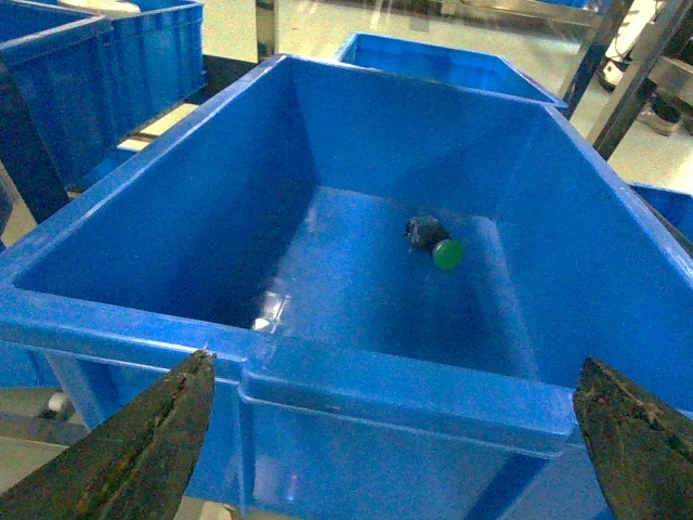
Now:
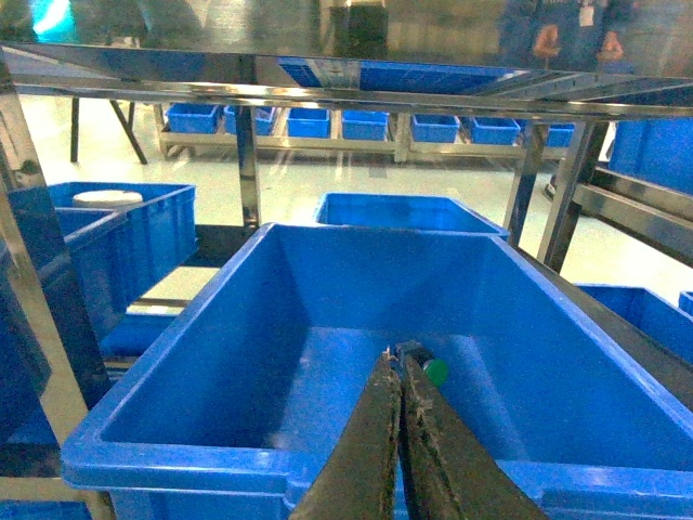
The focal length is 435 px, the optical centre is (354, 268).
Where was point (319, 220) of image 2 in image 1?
[343, 60]
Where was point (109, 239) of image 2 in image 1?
[89, 52]
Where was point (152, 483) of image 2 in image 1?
[70, 347]
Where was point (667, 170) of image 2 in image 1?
out of view
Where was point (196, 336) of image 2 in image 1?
[167, 173]
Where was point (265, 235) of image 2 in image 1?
[274, 67]
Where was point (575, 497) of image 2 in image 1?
hidden
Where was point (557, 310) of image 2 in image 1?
[613, 200]
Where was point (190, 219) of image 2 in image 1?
[196, 46]
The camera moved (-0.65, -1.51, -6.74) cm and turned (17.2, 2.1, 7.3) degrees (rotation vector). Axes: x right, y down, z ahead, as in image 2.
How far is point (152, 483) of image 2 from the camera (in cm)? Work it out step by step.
Match in image 1: (70, 347)
Lens distortion: small
With the camera's turn undone = (70, 347) rotated by (-17.2, -2.1, -7.3) degrees = (32, 543)
Parallax in x = 32 - 152 = -120 px
Pixels from centre = 32 - 354 = -322 px
Depth = (focal length · move right - pixels from centre · move ahead) / parallax = (435 · (-0.65) - (-322) · (-6.74)) / (-120) = (-282.75 - 2170.28) / (-120) = -2453.03 / (-120) = 20.4 cm
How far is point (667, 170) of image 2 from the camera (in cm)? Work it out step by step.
Match in image 1: out of view, so can't triangulate
Depth ≈ 91.0 cm
